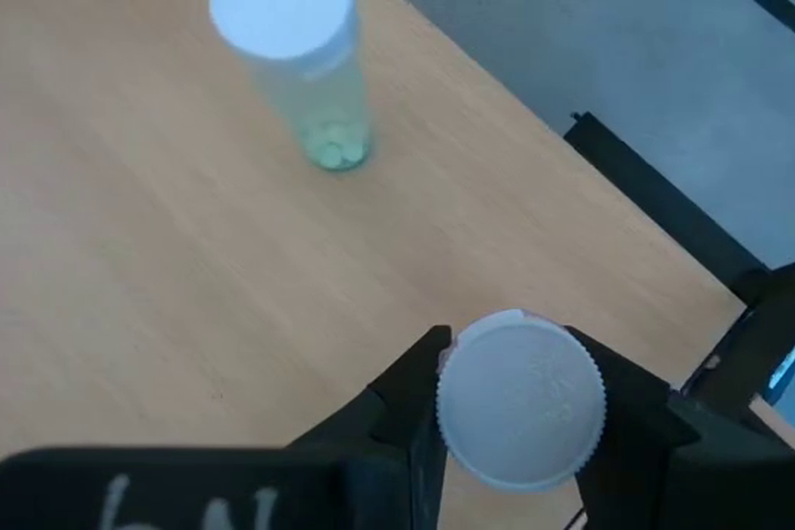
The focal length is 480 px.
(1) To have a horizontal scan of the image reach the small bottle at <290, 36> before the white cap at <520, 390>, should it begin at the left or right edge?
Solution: left
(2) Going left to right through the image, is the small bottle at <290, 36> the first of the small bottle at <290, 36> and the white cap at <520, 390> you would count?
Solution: yes
